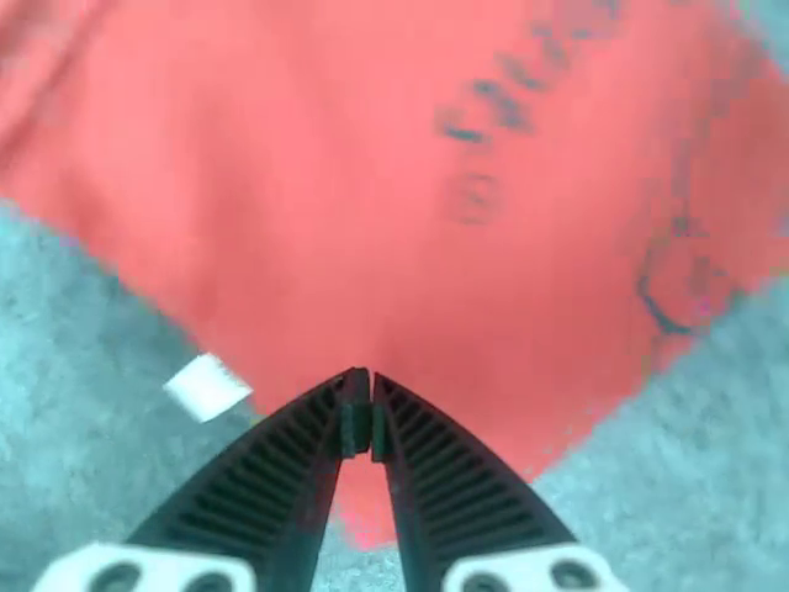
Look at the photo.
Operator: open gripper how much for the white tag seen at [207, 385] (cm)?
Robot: 1.8cm, roughly.
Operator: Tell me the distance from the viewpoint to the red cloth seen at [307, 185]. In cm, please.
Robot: Maybe 14.5cm.
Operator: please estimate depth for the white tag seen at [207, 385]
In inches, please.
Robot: Roughly 6.5in.
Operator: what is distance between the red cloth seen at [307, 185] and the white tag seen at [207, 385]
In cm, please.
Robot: Roughly 6.7cm.
